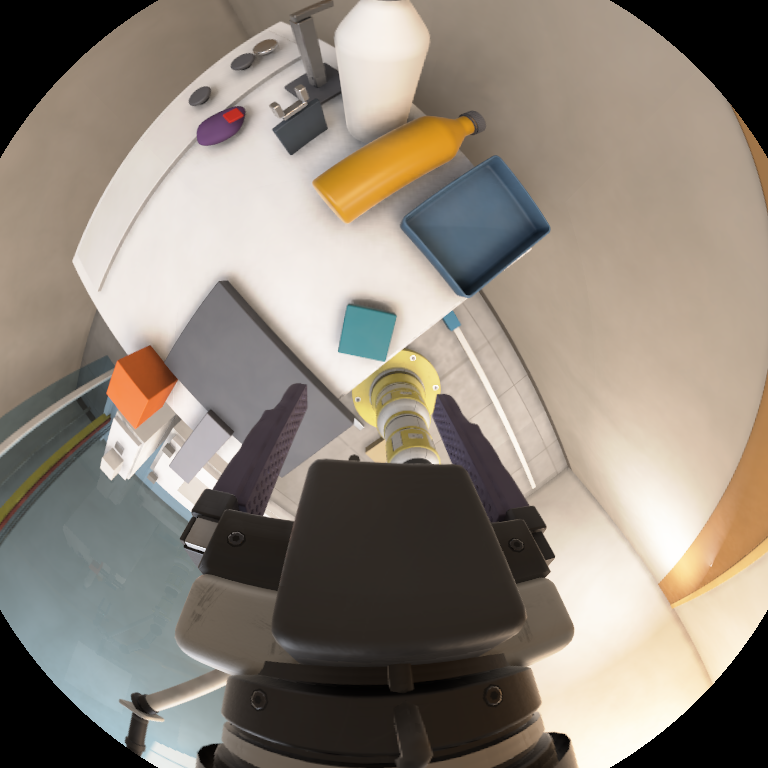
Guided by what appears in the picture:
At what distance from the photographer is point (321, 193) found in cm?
21.6

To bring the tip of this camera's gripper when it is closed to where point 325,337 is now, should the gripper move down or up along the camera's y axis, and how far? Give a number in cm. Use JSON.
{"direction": "up", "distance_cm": 7.0}

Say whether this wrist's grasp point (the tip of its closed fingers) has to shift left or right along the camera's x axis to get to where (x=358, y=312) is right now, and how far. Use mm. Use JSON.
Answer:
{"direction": "left", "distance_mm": 22}

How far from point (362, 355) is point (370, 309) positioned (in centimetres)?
5.7

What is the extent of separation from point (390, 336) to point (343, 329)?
56 millimetres

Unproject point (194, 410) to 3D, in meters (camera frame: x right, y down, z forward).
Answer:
(-0.310, 0.043, 0.363)

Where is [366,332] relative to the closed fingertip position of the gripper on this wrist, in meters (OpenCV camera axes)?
(-0.013, -0.072, 0.145)

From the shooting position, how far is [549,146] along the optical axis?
235mm

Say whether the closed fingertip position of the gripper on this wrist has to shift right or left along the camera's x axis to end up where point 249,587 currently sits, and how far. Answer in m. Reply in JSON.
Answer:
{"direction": "left", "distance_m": 0.019}

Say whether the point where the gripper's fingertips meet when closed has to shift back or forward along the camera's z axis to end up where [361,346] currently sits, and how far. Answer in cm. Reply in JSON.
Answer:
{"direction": "forward", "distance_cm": 15.1}

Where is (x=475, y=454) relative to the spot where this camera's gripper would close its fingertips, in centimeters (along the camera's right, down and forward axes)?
(4.7, 2.0, -5.9)

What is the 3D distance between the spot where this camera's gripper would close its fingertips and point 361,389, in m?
1.073

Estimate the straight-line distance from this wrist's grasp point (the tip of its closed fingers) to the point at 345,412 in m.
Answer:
0.196

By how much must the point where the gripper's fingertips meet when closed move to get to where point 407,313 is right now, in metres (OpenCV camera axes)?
(0.037, -0.099, 0.160)

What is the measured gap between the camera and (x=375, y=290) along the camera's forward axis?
31.5cm

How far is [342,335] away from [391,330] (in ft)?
0.192

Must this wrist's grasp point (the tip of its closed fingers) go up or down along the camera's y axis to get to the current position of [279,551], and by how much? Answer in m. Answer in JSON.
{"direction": "down", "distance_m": 0.026}

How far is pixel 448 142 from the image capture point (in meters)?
0.197

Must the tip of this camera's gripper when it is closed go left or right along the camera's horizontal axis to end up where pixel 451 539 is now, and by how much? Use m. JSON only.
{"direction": "right", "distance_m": 0.018}

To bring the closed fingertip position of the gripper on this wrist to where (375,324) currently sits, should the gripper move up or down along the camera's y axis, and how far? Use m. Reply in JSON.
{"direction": "up", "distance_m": 0.081}
